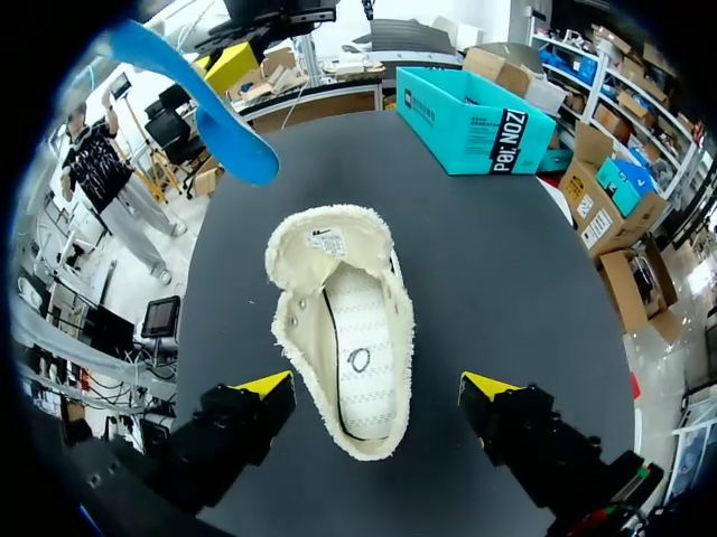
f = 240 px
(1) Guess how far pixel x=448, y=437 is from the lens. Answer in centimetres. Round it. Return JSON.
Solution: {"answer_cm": 20}
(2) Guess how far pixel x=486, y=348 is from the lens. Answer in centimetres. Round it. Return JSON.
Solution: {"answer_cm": 24}
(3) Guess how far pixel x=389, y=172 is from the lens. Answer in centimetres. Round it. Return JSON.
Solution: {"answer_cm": 38}
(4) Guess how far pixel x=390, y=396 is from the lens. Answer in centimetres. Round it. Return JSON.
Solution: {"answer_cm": 20}
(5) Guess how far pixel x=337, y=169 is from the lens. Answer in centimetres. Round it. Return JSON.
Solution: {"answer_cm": 40}
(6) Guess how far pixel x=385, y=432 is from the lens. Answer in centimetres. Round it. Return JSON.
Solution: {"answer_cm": 18}
